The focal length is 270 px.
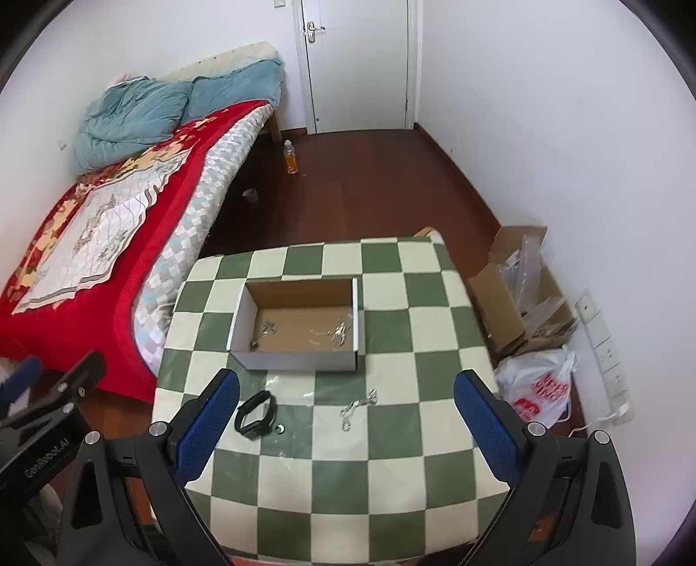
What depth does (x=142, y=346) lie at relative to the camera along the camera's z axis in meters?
0.42

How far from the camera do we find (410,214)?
1284 mm

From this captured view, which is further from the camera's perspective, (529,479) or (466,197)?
(466,197)

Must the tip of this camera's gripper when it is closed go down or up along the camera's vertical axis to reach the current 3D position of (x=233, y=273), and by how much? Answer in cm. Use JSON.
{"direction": "up", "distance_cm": 8.2}

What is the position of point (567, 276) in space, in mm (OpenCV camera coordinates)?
(761, -66, 686)

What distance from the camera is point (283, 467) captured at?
303mm

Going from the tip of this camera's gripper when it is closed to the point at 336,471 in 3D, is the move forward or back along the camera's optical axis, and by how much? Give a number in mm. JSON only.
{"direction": "forward", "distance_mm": 170}

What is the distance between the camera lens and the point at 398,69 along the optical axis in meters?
1.52

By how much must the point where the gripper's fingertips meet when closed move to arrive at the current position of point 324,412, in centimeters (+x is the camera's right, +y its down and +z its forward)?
(-3.1, 12.6, 22.0)

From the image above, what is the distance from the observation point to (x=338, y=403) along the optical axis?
35.6 centimetres

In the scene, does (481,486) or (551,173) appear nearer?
(481,486)

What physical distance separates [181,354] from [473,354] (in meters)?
0.49

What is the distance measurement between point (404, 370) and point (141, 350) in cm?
50.6

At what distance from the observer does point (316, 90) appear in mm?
1659

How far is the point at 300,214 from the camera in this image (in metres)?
1.31

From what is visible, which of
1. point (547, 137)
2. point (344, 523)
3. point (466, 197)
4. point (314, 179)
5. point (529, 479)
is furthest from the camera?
point (314, 179)

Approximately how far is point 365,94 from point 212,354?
2207 mm

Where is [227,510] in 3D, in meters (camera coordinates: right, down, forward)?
(-0.166, 0.300, 0.258)

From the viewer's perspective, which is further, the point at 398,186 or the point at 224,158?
the point at 398,186

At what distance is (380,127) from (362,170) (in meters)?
0.84

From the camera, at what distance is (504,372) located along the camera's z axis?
701mm

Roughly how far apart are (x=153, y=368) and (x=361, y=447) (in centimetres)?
45.1

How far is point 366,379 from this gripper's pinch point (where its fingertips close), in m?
0.26

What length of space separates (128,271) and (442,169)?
1771 mm

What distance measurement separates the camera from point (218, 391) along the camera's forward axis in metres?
0.09

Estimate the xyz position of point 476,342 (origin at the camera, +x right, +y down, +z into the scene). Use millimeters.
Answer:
(213, 76, 397)

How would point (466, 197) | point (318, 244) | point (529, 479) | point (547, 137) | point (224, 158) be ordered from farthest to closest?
point (466, 197) > point (224, 158) > point (547, 137) > point (318, 244) > point (529, 479)
